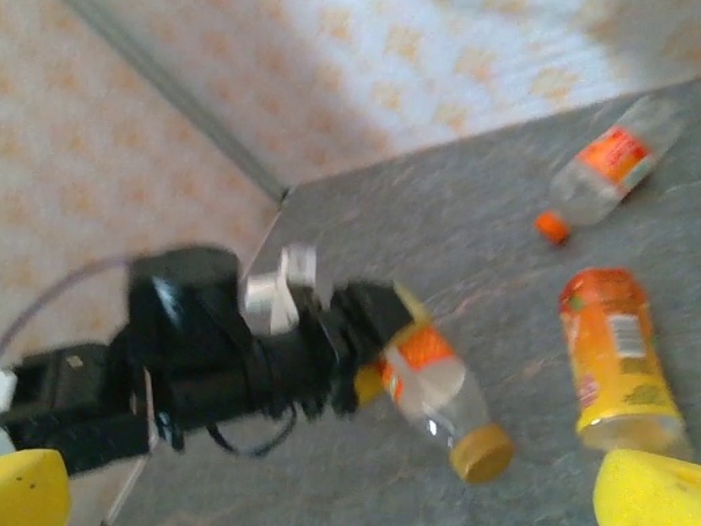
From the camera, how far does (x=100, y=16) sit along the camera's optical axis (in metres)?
0.827

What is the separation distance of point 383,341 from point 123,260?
626 mm

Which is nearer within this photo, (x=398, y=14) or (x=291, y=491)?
(x=291, y=491)

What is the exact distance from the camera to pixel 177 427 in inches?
13.21

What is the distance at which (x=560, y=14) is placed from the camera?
56.3 cm

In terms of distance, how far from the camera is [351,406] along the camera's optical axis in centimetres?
41.7

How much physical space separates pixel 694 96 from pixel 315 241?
0.512 meters

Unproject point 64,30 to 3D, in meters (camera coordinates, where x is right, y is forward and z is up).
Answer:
(-0.443, 0.803, 0.360)

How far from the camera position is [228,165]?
1.001 m

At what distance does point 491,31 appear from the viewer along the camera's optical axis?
2.005ft

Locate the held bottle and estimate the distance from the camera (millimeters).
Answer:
(440, 384), 370 millimeters

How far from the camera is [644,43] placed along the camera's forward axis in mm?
554

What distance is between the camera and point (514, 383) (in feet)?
1.540

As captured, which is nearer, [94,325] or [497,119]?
[497,119]

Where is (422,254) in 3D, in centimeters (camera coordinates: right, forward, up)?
(8.8, 65.3, 1.0)

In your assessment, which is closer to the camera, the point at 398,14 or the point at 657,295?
the point at 657,295

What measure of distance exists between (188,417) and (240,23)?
609 millimetres

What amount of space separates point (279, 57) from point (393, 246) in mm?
332
